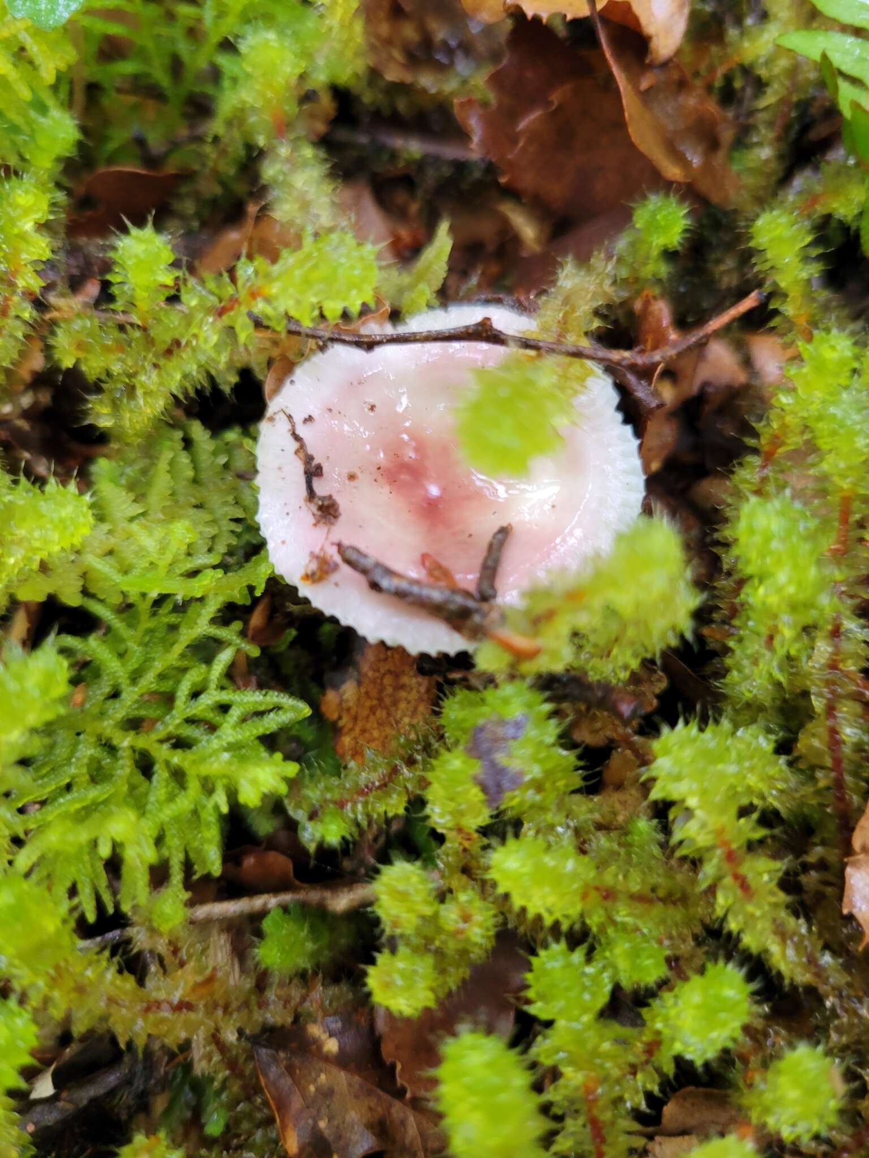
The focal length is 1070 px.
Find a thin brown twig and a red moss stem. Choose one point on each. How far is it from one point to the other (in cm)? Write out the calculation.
Thin brown twig: pixel (526, 342), depth ≈ 9.7 cm
Red moss stem: pixel (837, 740), depth ≈ 8.6 cm
Gap across the image ≈ 4.2 cm
Depth gap = 9.7 − 8.6 = 1.1 cm
Total distance = √(gap across the image² + depth gap²) = √(4.2² + 1.1²) = 4.3 cm
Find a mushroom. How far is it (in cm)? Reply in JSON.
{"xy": [427, 482], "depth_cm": 10.3}
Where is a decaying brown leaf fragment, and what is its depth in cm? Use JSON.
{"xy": [558, 129], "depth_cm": 11.0}
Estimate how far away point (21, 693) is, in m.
0.084
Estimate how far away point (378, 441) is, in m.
0.103
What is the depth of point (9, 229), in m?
0.096
